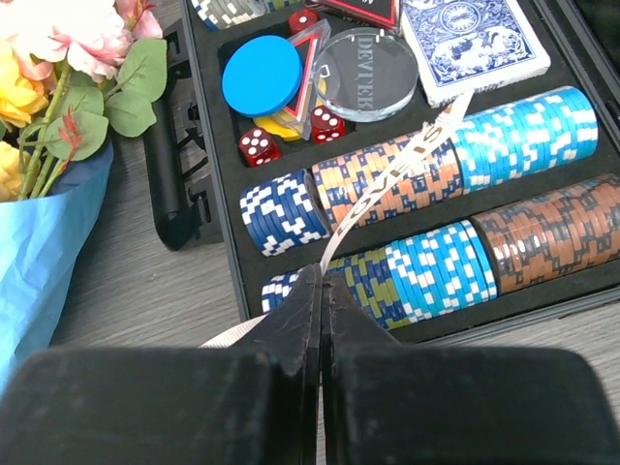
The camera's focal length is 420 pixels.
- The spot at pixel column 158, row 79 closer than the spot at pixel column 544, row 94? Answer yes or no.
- No.
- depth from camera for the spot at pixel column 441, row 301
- 184 millimetres.
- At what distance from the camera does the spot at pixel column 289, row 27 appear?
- 258 millimetres.
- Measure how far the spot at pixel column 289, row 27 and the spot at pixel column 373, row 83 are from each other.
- 74 millimetres.
